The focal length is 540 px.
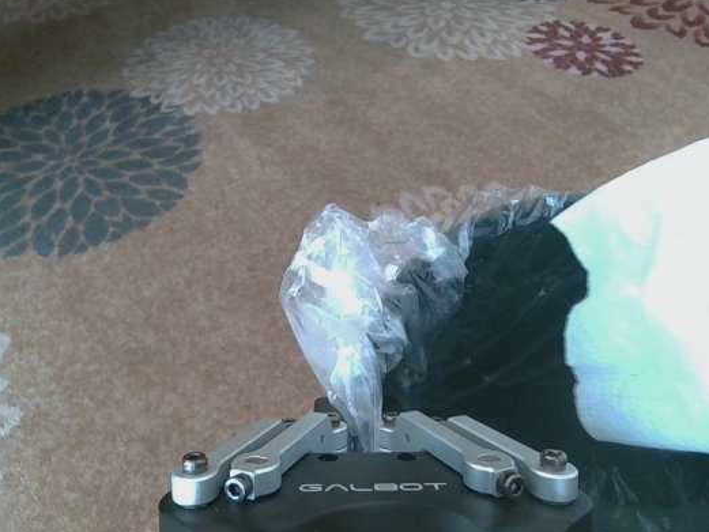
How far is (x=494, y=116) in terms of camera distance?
89.0cm

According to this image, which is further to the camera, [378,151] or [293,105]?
[293,105]

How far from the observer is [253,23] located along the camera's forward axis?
3.447ft

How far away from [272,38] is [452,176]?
480mm

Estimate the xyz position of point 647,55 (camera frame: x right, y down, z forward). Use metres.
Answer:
(0.552, -0.398, 1.048)

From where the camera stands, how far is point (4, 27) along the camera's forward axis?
3.291ft

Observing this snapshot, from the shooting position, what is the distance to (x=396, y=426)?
16.4 cm

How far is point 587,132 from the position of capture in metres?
0.875

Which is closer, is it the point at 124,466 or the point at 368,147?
the point at 124,466

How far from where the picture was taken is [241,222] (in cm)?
70.4

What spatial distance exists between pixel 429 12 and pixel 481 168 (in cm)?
48.5

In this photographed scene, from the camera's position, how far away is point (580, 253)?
23.4 centimetres

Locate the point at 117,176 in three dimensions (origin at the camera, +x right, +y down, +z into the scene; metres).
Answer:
(-0.337, -0.128, 0.749)

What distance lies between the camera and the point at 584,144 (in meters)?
0.853

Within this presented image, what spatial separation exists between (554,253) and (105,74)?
91.8 cm

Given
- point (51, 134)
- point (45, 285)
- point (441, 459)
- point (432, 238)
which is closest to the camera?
point (441, 459)

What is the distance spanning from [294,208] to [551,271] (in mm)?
526

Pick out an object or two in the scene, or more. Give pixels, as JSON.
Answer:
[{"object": "clear plastic liner", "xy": [354, 289]}]
